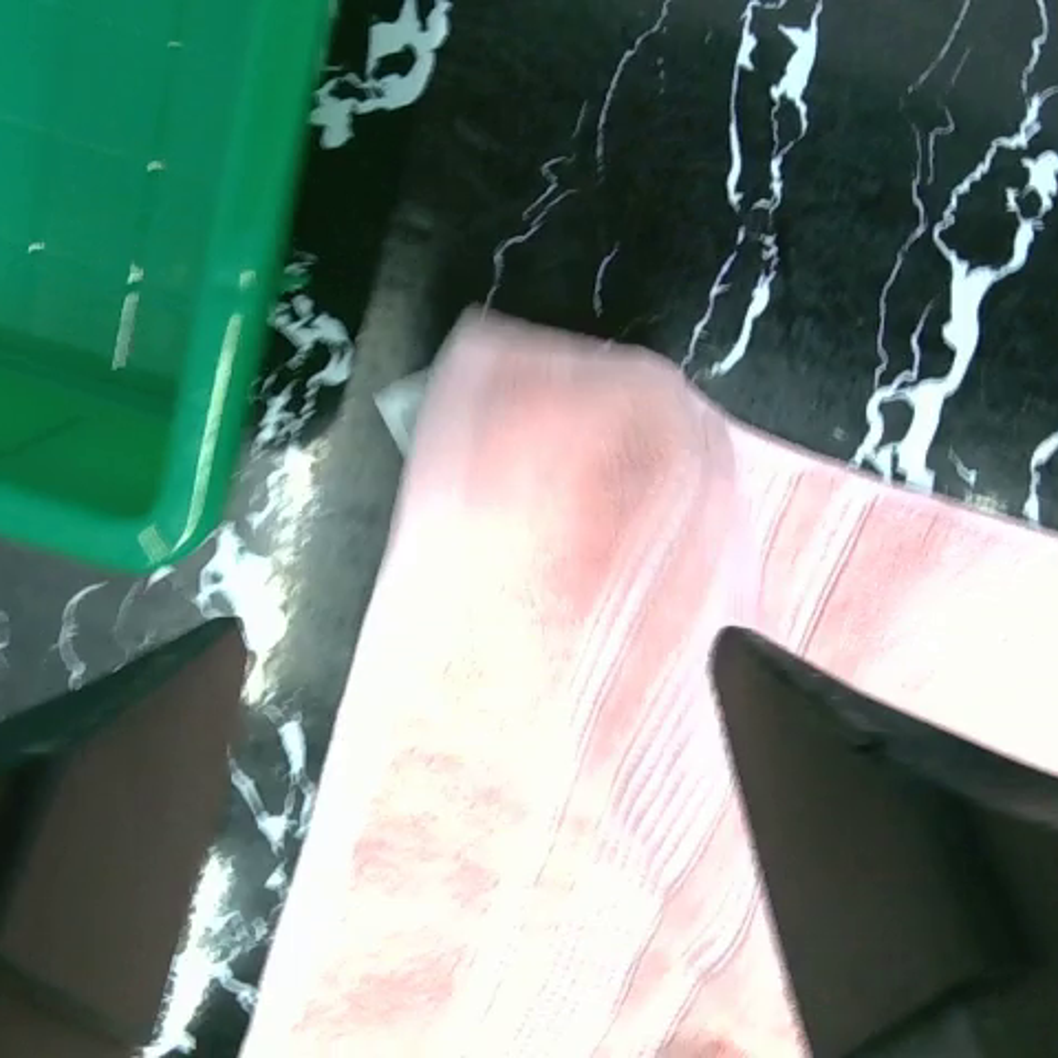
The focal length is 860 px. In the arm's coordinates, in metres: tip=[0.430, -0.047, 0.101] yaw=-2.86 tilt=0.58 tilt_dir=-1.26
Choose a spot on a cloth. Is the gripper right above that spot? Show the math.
Cloth: pixel (527, 880)
Going straight down, the gripper lands at: (488, 516)
Error right in the image ~ 0.014 m
Error up in the image ~ -0.120 m
Image right, in the arm's axes = (cos(yaw), sin(yaw)) = (cos(-2.86), sin(-2.86)) = (-0.961, -0.278)
Image up, in the arm's axes = (-sin(yaw), cos(yaw)) = (0.278, -0.961)
Move = error right * image right + error up * image up = 0.014 * (-0.961, -0.278) + (-0.120) * (0.278, -0.961) = (-0.047, 0.111) m
New position = tip + move = (0.430, -0.047) + (-0.047, 0.111) = (0.383, 0.064) m
Distance to move = sqrt((-0.047)**2 + 0.111**2) = 0.121 m
Lined up (within 0.02 m)? 0.121 >= 0.02, so no
